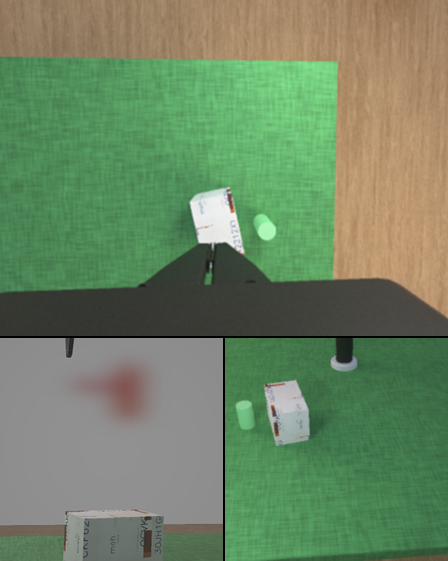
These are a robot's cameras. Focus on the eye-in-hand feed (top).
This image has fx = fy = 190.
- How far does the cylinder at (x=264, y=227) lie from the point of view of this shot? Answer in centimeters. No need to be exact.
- 41 cm.
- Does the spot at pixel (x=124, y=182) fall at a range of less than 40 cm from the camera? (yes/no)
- No.
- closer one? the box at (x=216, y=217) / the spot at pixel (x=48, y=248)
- The box at (x=216, y=217).
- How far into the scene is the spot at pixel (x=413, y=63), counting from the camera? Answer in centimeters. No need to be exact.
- 115 cm.
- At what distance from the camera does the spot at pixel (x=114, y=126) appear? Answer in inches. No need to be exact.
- 18 in.
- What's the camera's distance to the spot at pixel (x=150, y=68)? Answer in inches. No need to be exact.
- 18 in.
